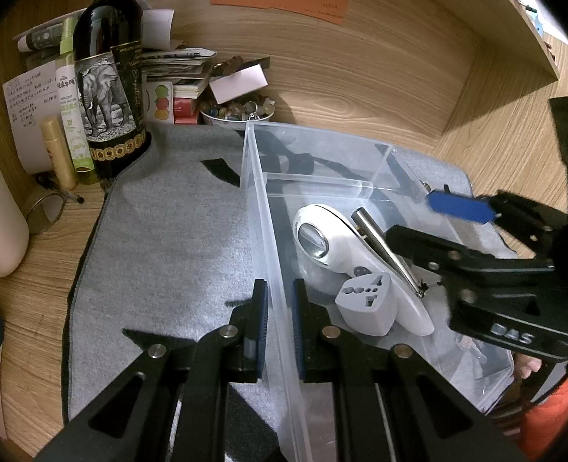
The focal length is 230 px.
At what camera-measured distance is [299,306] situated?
94 millimetres

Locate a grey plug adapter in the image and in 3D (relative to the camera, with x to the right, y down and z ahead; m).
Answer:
(368, 301), at (0.055, 0.046, 0.140)

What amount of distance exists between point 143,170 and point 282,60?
26.9 centimetres

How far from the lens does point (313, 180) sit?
0.828 feet

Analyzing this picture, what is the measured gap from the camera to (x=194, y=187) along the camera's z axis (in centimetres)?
22.8

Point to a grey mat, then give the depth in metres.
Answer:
(166,233), 0.187 metres

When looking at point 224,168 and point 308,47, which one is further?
point 308,47

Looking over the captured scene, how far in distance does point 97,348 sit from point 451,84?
674 millimetres

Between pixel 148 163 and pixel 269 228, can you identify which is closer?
pixel 269 228

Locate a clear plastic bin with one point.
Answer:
(257, 195)

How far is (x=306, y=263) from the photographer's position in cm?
19.8

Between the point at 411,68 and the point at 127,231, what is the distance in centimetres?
51.3

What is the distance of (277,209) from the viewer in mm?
235

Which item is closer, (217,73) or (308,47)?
(217,73)

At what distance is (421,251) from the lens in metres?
0.115

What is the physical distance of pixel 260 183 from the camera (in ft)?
0.459

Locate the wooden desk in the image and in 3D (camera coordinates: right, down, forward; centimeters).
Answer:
[356, 77], at (13.0, -26.9, 33.4)

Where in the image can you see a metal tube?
(387, 248)

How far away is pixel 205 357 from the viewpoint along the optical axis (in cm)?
6.3

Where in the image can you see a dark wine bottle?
[109, 77]

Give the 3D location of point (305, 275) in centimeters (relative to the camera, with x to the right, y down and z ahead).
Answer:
(1.7, 3.7, 19.0)

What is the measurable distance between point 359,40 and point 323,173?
0.881ft

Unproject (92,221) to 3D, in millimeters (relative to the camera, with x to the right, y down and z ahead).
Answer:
(-202, -10, 186)
